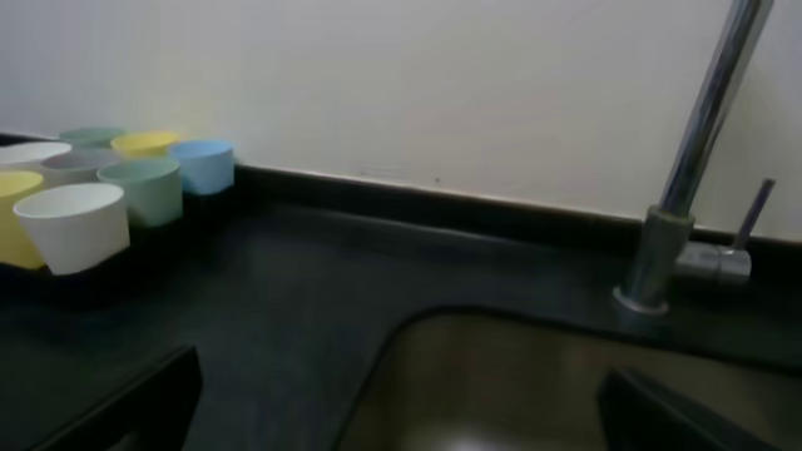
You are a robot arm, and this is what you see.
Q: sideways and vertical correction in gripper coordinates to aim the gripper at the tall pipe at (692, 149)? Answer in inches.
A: Right 9.4 in; down 1.0 in.
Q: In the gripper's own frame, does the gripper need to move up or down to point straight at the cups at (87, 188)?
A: Down.
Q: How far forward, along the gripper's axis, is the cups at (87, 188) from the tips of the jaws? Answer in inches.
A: 11.0 in.
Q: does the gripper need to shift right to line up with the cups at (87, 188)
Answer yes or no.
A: No.
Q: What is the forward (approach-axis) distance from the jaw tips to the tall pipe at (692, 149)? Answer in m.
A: 0.264 m.
